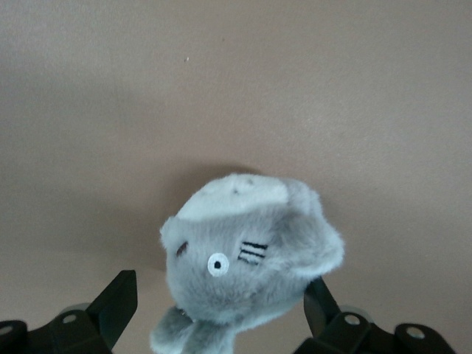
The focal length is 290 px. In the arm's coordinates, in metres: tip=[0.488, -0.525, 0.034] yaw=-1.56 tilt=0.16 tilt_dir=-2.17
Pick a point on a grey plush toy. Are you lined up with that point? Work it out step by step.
Grey plush toy: pixel (247, 254)
Spot straight below the gripper: (220, 288)
Offset right in the image: about 0.012 m
Offset up in the image: about 0.033 m
Image right, in the arm's axes = (cos(yaw), sin(yaw)) = (cos(-1.56), sin(-1.56)) = (0.011, -1.000)
Image up, in the arm's axes = (-sin(yaw), cos(yaw)) = (1.000, 0.011)
Move = offset right * image right + offset up * image up = 0.012 * (0.011, -1.000) + 0.033 * (1.000, 0.011) = (0.033, -0.012) m
New position = tip + move = (0.488, -0.525) + (0.033, -0.012) = (0.521, -0.537) m
Length of the move = sqrt(0.033^2 + (-0.012)^2) = 0.035 m
Lined up (within 0.02 m)? 0.035 >= 0.02, so no
